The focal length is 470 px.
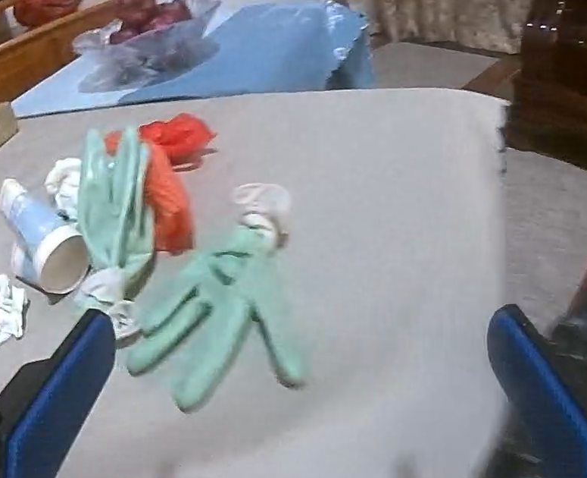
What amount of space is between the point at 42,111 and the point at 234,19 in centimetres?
48.7

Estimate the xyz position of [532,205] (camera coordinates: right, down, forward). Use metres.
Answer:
(0.606, -0.069, 1.070)

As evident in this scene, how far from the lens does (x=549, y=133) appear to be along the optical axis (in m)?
1.19

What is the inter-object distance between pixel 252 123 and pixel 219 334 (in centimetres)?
30.3

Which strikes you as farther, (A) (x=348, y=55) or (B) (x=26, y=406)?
(A) (x=348, y=55)

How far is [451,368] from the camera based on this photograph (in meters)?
0.23

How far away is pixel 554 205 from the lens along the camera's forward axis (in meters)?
1.05

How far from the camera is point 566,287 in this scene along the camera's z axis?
2.795 ft

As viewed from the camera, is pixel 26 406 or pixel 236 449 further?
pixel 236 449

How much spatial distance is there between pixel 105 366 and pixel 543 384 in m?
0.10

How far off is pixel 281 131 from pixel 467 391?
0.34 m

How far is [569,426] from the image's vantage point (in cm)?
6.8

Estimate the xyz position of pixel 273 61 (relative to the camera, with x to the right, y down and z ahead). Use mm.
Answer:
(-31, -270, 674)

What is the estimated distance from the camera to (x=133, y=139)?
32.5 centimetres

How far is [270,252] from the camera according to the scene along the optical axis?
0.32 m

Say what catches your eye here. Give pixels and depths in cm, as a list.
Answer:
- grey table [377, 192]: 36.6 cm

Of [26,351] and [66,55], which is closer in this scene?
[26,351]

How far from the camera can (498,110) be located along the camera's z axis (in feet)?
1.59
